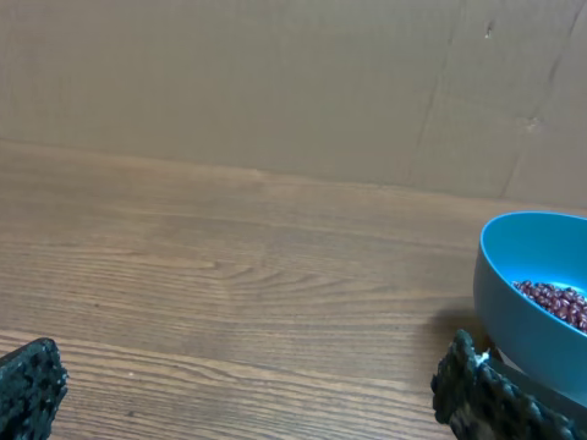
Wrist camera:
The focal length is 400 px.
Q: Ignoring left-right and up-down, how far ahead of the fingers along the gripper's pointing direction is the bowl @ (568, 251), in cm?
A: 22.9 cm.
Q: What lateral correction lines the TCP up with the bowl @ (568, 251), in cm?
A: Right by 27.3 cm.
